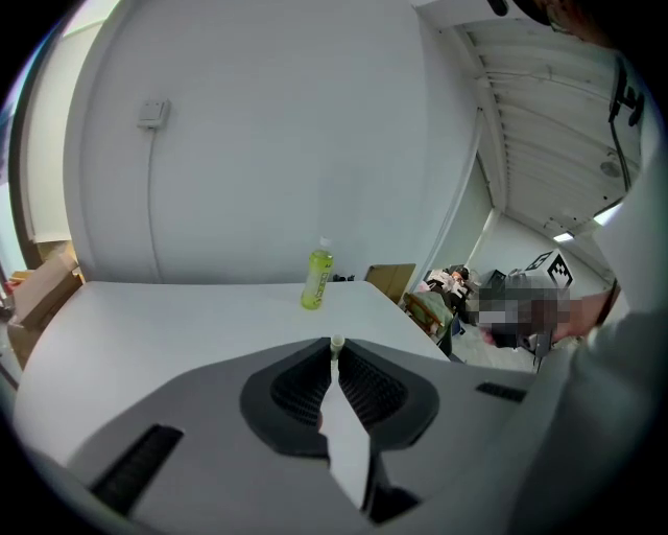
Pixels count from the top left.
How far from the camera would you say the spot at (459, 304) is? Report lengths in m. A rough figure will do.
approximately 2.09 metres
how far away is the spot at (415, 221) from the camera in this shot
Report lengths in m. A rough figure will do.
approximately 1.02 metres
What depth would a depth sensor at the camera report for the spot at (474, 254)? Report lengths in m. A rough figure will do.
approximately 4.07 metres
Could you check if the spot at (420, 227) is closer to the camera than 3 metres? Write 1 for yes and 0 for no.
1
